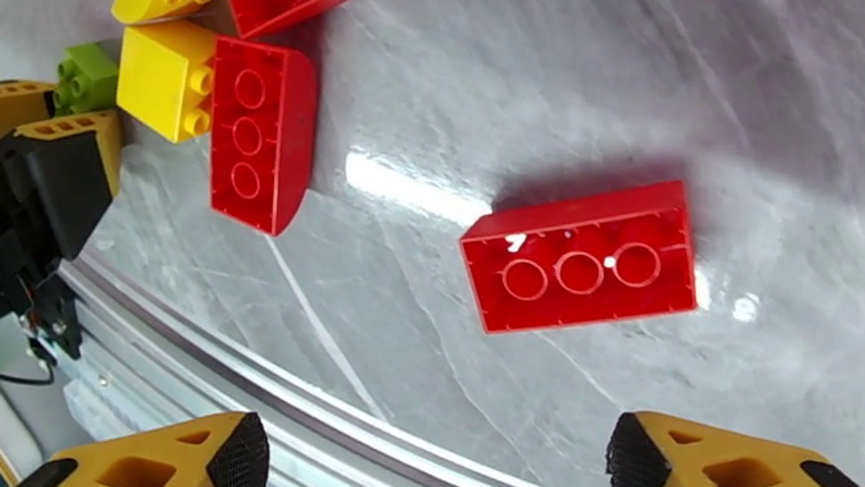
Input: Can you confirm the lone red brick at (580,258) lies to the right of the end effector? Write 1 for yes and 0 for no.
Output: 1
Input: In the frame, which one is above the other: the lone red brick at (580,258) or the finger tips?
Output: the lone red brick at (580,258)
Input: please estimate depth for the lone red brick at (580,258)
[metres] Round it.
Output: 0.15
